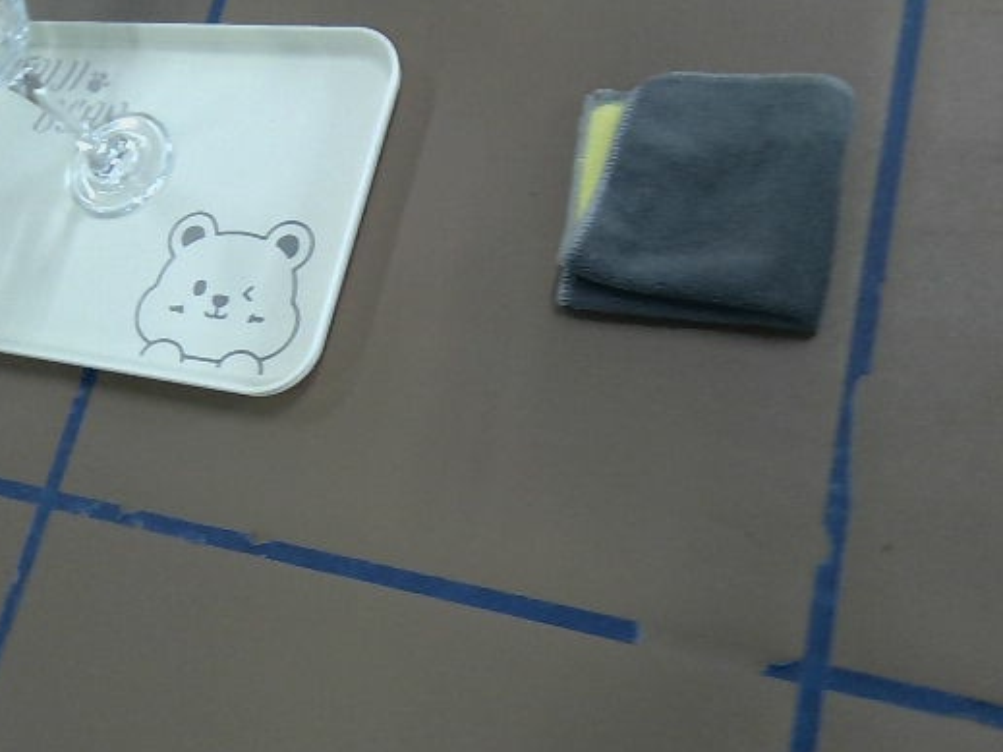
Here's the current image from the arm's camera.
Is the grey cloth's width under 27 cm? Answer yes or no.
Yes.
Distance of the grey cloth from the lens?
About 41.5 cm.
